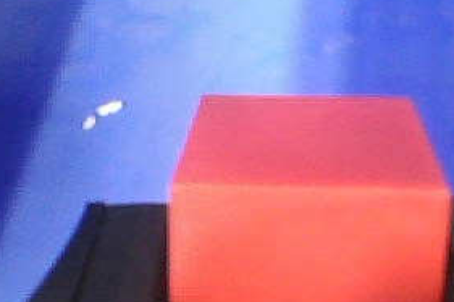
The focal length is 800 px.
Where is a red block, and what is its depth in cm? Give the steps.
Position in the image: (311, 204)
Edge pixels: (171, 257), (445, 262)
Size in the image = √((445 − 171)² + (262 − 257)²) = 274 px
Actual size ≈ 3.5 cm
Distance = focal length × actual size ÷ size in the image = 800 × 3.5 ÷ 274 = 10.2 cm
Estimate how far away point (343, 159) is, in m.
0.107
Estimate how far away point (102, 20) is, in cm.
39.6
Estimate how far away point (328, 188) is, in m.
0.099
